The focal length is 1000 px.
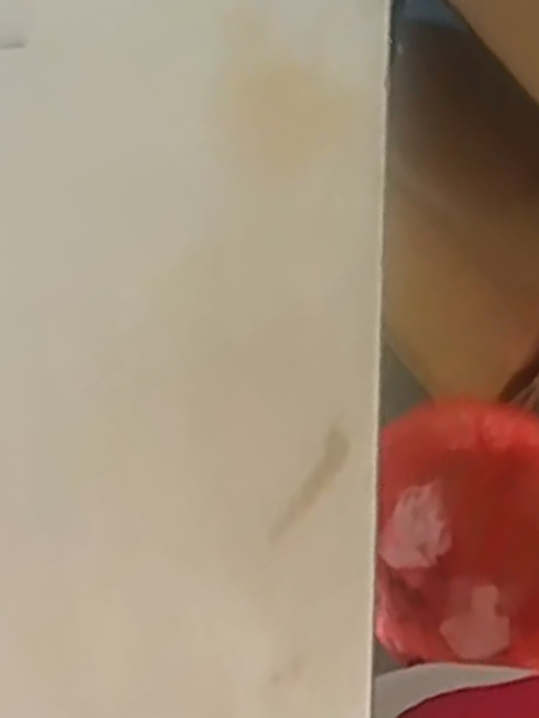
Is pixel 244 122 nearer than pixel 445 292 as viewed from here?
Yes

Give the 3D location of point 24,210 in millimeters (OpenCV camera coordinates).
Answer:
(-105, -64, 427)

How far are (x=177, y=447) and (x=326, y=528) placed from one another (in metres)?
0.066

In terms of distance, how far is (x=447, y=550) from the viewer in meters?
1.005

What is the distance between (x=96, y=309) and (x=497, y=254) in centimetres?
53.3

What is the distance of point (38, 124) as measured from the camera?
44.0 centimetres

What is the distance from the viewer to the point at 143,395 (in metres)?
0.400

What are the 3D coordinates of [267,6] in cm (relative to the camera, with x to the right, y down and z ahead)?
(-0.1, -16.6, 46.1)

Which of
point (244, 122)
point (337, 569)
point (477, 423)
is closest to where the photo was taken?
point (337, 569)

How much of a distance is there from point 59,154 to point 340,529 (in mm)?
202

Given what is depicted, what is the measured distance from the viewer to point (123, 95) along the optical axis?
0.443 meters

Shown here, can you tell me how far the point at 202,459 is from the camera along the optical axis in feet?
1.291

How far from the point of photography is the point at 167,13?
1.487 feet

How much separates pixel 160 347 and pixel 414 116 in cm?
52.2

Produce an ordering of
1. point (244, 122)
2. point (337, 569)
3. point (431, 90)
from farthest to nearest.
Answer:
point (431, 90) → point (244, 122) → point (337, 569)

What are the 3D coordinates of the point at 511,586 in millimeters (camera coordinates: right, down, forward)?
(242, 227, 1001)

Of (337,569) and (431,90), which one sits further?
(431,90)

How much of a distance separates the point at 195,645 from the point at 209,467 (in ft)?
0.218

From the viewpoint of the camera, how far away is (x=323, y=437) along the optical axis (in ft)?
1.298

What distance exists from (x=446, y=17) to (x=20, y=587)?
63.0cm

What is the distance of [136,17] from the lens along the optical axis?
0.455 m

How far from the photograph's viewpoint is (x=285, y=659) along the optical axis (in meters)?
0.367

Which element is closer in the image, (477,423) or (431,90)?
(431,90)
